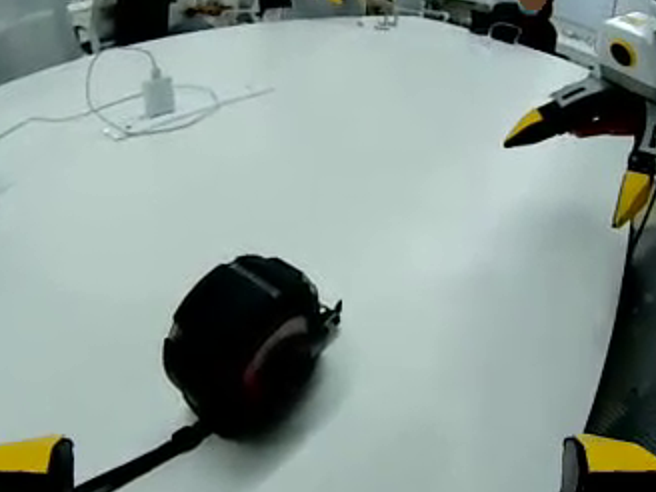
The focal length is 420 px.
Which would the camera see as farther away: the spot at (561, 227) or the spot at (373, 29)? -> spot at (373, 29)
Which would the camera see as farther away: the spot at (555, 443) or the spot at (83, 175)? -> spot at (83, 175)
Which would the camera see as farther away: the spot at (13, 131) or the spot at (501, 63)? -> spot at (501, 63)
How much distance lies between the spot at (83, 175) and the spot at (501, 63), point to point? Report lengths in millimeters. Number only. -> 1213
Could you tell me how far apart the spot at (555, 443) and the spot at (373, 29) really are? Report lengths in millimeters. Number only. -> 1496
